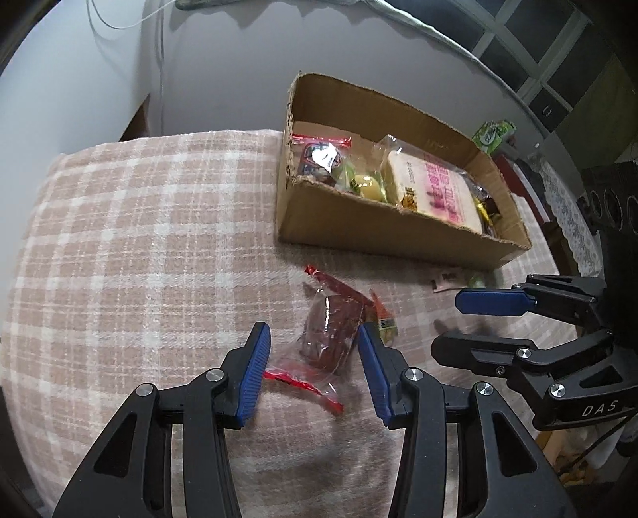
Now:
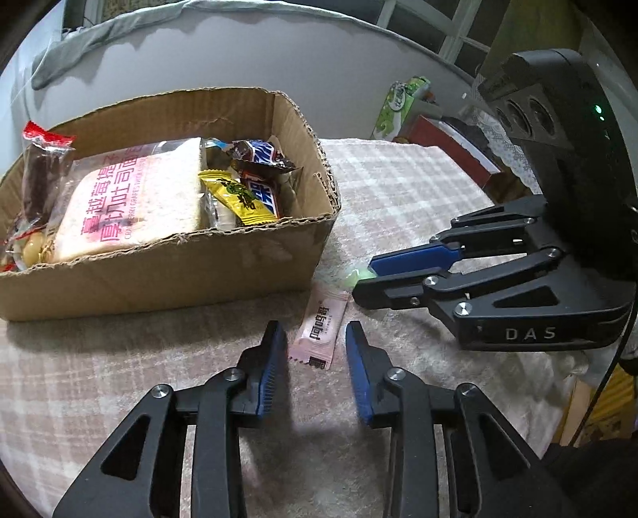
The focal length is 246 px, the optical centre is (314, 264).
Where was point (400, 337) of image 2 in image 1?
hidden
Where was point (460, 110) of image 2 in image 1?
[529, 155]
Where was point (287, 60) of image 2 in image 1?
[420, 78]
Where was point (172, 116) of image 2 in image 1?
[424, 132]
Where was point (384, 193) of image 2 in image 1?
hidden
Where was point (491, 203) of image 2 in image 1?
[549, 249]
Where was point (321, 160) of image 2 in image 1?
[522, 219]
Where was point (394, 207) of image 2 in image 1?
hidden
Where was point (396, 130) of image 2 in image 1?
hidden
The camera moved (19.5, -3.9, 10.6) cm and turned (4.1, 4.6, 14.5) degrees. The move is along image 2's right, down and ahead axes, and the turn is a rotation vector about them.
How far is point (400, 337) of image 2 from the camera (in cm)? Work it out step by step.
Match in image 1: hidden, so can't triangulate
Depth by eye ≈ 14.1 cm
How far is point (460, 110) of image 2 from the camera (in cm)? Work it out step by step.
Match in image 1: (529, 155)
Lens distortion: too large to triangulate
Depth by eye ≈ 83.1 cm
